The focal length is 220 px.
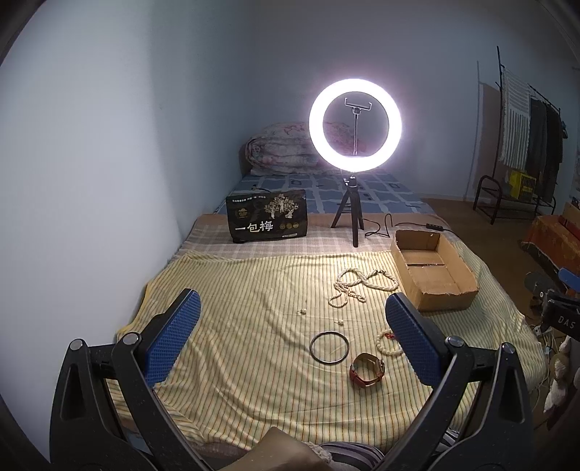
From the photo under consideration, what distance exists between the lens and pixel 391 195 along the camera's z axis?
3.504 ft

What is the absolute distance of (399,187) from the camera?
1198 millimetres

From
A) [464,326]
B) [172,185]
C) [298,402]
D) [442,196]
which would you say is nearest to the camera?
[298,402]

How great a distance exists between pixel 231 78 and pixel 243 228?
0.961 m

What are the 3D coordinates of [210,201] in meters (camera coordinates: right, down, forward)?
(-0.340, -0.114, 0.896)

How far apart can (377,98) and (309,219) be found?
469 mm

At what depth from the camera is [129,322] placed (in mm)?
380

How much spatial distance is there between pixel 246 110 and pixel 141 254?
4.267ft

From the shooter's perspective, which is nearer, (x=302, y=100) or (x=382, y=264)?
(x=382, y=264)

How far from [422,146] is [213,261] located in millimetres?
1954

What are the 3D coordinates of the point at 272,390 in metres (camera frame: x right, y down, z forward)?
(-0.028, 0.255, 0.286)

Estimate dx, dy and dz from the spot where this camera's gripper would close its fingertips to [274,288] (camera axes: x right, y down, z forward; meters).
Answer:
(-0.035, 0.101, 0.363)

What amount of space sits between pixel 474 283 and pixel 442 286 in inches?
3.54

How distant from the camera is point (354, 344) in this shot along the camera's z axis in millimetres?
357

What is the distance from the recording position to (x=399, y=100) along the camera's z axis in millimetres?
1488

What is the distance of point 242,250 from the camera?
2.081ft

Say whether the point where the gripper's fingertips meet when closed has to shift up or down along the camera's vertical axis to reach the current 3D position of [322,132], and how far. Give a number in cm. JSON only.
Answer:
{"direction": "up", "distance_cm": 28.5}

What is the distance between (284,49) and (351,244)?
1632 mm

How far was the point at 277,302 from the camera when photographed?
1.496 feet

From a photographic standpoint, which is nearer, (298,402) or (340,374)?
(298,402)

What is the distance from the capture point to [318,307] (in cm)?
44.4

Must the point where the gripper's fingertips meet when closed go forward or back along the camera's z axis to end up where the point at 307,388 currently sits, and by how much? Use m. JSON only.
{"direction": "forward", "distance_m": 0.157}

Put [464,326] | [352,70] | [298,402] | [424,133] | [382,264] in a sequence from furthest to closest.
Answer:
[424,133] → [352,70] → [382,264] → [464,326] → [298,402]

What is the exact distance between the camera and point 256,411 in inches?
9.82

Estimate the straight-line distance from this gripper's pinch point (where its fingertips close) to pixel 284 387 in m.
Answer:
0.269

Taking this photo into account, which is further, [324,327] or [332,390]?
[324,327]

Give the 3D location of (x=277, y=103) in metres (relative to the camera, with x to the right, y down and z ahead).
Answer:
(-0.102, -0.994, 1.565)
